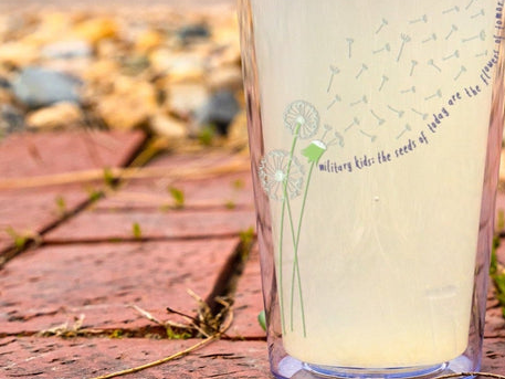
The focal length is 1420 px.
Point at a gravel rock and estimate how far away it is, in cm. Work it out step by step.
Location: (44, 87)
Endpoints: (11, 86), (80, 90)
Size in pixels = √((80 - 11)² + (90 - 86)²) = 69 px
Real size ≈ 4.6 cm
Depth = focal length × real size / size in pixels = 1420 × 4.6 / 69 = 94.7 cm
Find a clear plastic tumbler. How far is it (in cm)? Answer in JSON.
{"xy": [377, 109], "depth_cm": 43.0}
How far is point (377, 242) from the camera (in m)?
0.438
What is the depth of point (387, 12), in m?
0.428
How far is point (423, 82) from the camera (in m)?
0.431
